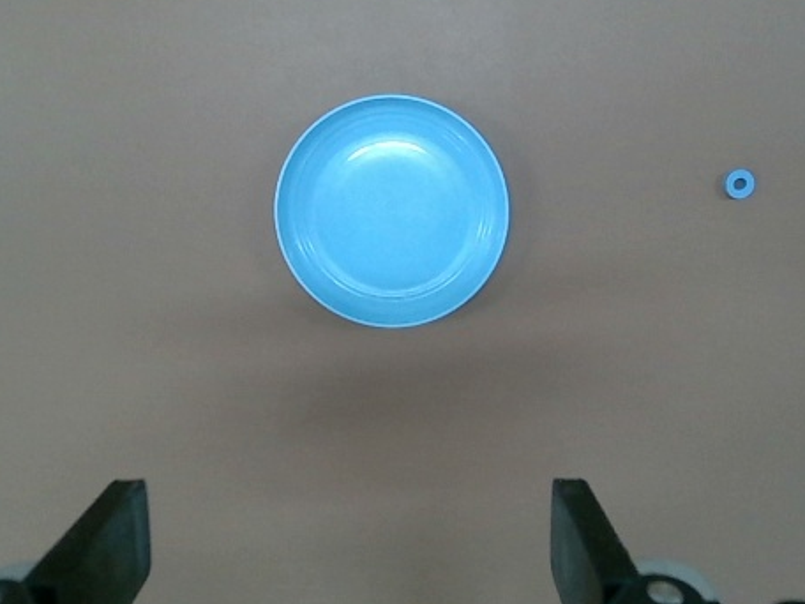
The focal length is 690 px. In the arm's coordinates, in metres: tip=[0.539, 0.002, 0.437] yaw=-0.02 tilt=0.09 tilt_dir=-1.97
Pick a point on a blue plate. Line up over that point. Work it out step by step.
Blue plate: pixel (392, 193)
Spot straight below the gripper: (401, 219)
Error right in the image ≈ -0.006 m
Error up in the image ≈ 0.023 m
Image right, in the arm's axes = (cos(yaw), sin(yaw)) = (cos(-0.02), sin(-0.02)) = (1.000, -0.020)
Image up, in the arm's axes = (-sin(yaw), cos(yaw)) = (0.020, 1.000)
Move = error right · image right + error up · image up = -0.006 · (1.000, -0.020) + 0.023 · (0.020, 1.000) = (-0.006, 0.023) m
New position = tip + move = (0.539, 0.002) + (-0.006, 0.023) = (0.533, 0.025) m
Distance to move = √((-0.006)² + 0.023²) = 0.024 m
Already lined up (within 0.02 m)? 0.024 ≥ 0.02, so no
